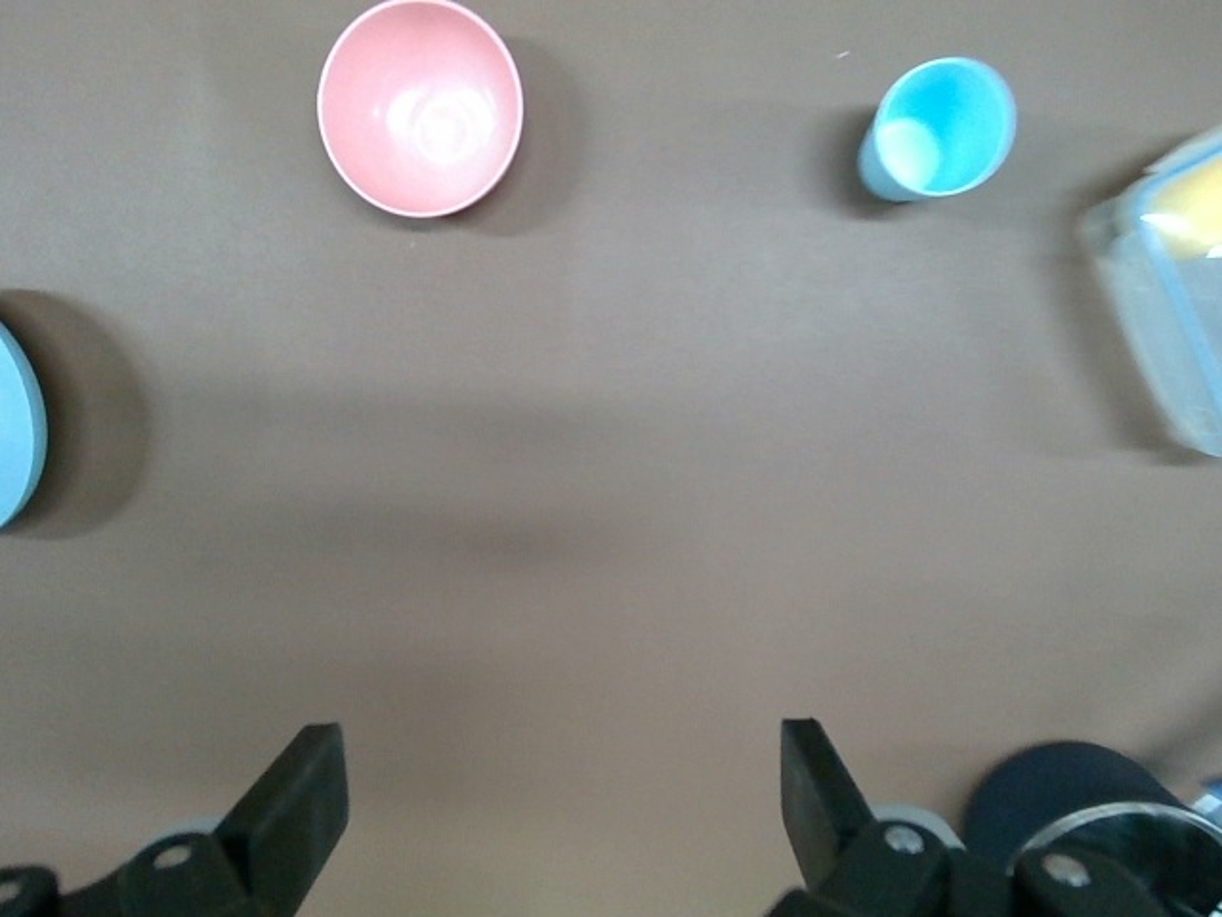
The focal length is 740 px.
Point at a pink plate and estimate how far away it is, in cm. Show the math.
Location: (422, 86)
Opposite edges: (317, 108), (522, 108)
Span in the image = 522 - 317 = 205 px
True span: about 13.5 cm
Distance from the camera = focal length * true span / span in the image = 740 * 13.5 / 205 = 48.7 cm
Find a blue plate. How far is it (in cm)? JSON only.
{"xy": [23, 411], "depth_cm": 55.7}
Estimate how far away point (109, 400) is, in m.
0.581
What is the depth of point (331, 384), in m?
0.565
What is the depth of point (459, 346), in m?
0.552
